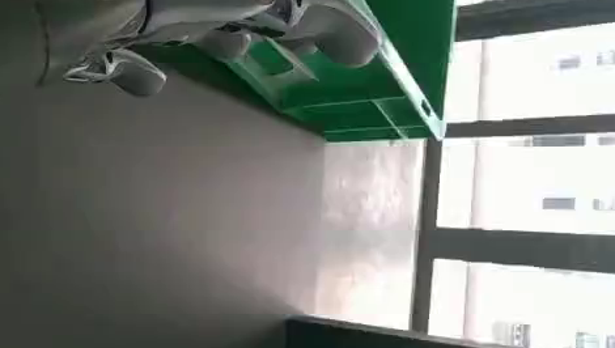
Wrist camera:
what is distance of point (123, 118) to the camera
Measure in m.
I'd say 0.242 m.
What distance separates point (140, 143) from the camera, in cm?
25.4 cm or so.
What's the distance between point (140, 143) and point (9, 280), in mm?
90 mm or so.
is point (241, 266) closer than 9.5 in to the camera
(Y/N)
N
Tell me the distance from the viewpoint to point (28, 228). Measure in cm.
It's 19.3 cm away.
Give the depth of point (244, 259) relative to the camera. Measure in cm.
Point (244, 259) sits about 33.9 cm away.
